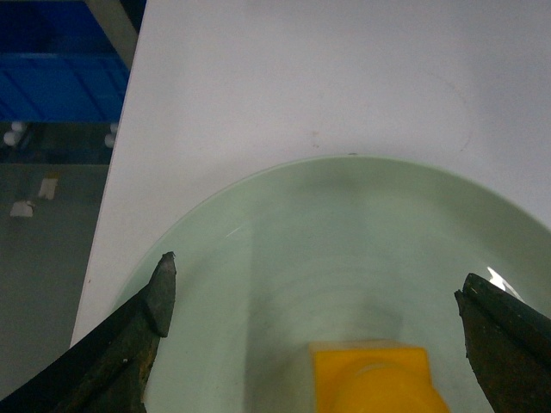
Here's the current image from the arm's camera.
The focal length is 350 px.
<question>What depth does the camera see the surface at x=430, y=258 at?</question>
<answer>~5.4 inches</answer>
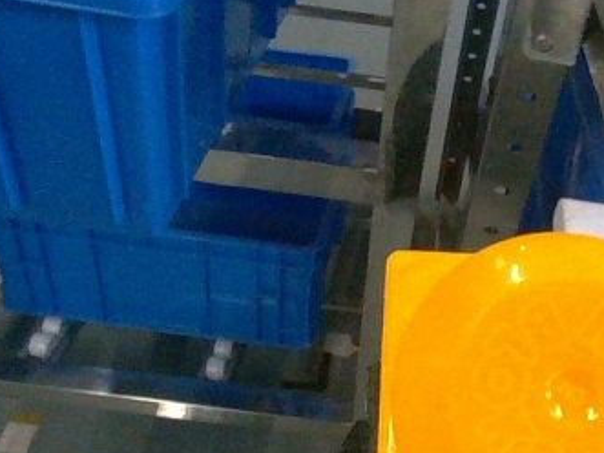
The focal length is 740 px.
<question>What depth does the camera see the surface at x=70, y=179 at?</question>
<answer>~19.2 inches</answer>
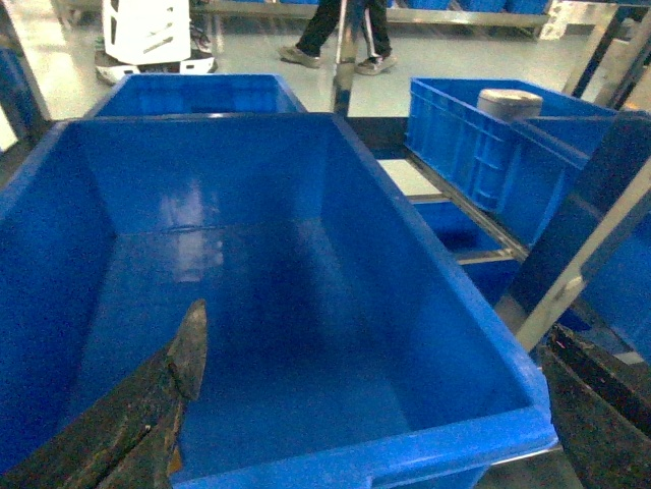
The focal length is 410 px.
<question>What depth does the camera see the surface at x=448, y=155 at?</question>
<answer>~34.2 inches</answer>
